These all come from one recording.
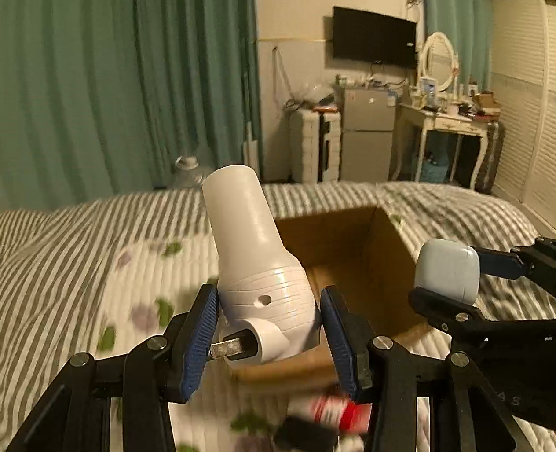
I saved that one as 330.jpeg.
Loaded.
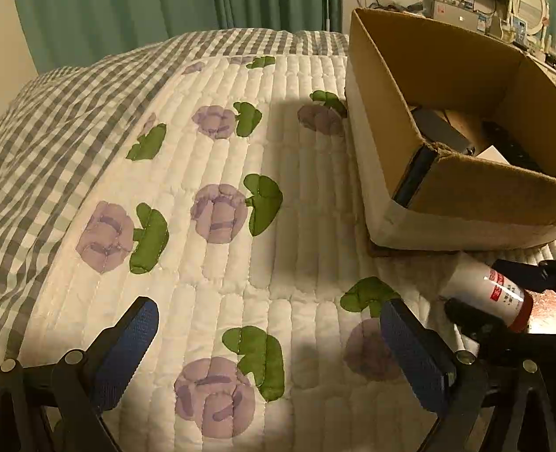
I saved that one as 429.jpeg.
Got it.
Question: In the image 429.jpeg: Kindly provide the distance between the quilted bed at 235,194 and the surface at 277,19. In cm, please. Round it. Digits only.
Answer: 204

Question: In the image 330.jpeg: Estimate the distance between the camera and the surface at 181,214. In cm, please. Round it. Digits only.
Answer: 51

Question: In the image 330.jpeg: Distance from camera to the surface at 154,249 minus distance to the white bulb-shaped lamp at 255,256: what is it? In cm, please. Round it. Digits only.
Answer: 32

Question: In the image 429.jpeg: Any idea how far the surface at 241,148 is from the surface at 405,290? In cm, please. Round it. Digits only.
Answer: 17

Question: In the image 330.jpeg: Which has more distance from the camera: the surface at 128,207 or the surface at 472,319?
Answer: surface at 128,207

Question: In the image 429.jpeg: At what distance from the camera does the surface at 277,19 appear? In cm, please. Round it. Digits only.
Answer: 157

